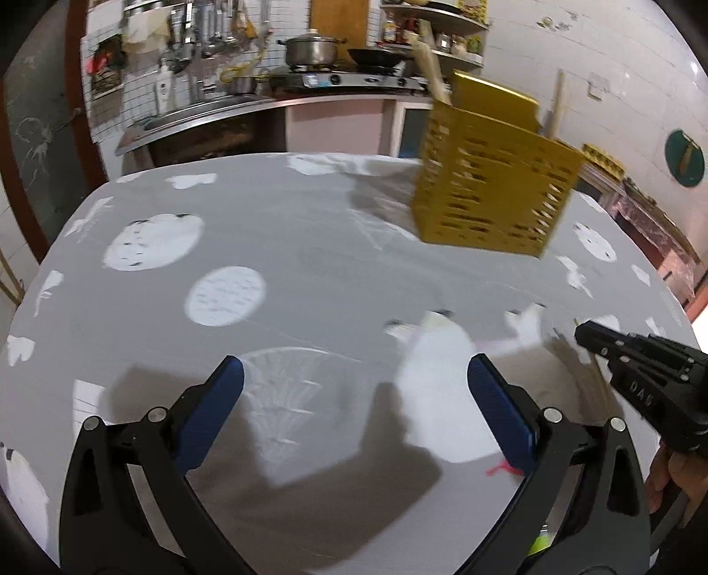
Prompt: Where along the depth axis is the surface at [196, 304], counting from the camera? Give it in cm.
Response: 17.9cm

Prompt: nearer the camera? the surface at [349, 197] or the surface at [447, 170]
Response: the surface at [447, 170]

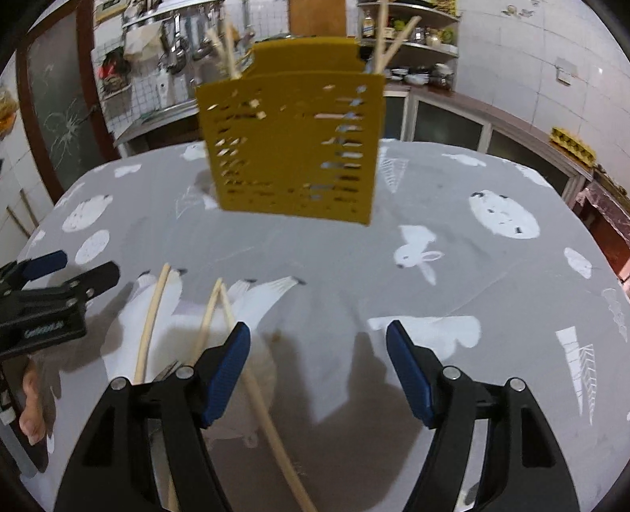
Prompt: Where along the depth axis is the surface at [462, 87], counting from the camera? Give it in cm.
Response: 123.7cm

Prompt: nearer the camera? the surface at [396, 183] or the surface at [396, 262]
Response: the surface at [396, 262]

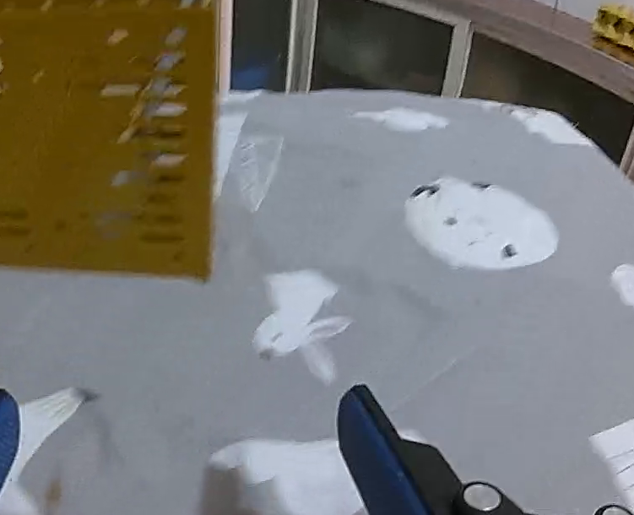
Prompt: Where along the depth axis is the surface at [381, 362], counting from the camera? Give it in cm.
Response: 22.4cm

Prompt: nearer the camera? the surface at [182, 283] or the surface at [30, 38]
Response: the surface at [30, 38]

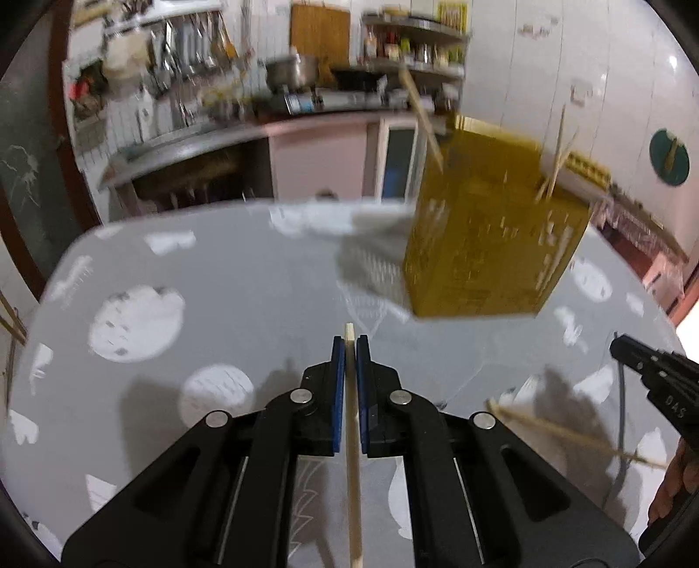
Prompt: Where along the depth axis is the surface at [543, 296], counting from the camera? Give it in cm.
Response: 22.8cm

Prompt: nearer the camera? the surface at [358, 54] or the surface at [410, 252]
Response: the surface at [410, 252]

